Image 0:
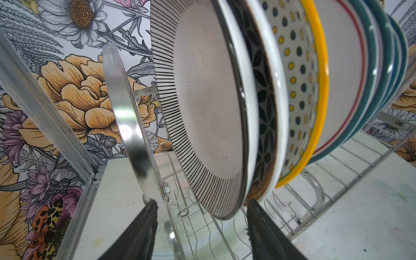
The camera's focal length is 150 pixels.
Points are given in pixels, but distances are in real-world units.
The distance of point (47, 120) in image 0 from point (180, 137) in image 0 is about 401 mm.
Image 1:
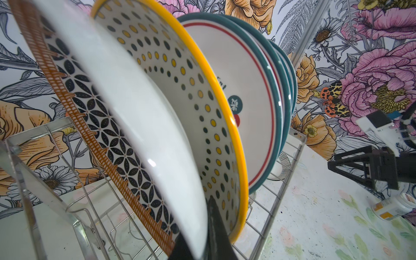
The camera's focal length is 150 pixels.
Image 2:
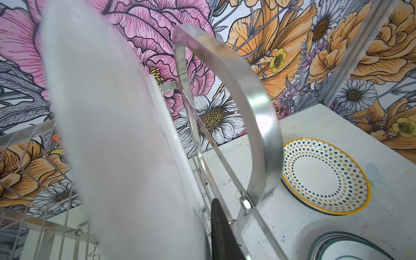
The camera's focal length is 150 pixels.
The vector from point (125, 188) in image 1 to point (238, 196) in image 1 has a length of 170 mm.
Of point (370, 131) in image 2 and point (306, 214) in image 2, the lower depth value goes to point (306, 214) in image 2.
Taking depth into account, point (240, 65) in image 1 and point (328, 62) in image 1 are 773 mm apart.
